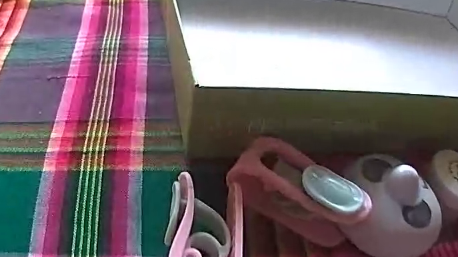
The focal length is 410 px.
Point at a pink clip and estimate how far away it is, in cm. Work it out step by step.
Location: (222, 240)
Opposite edges: (169, 247), (242, 250)
Span in pixels = sqrt((242 - 169)**2 + (250 - 247)**2) = 73 px
True span ~ 2.1 cm
Distance from the camera = focal length * true span / span in pixels = 410 * 2.1 / 73 = 11.8 cm
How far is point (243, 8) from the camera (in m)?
0.24
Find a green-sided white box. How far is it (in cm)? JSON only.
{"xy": [318, 51], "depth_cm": 21.3}
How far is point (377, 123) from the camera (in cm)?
14.8
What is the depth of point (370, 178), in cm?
13.6
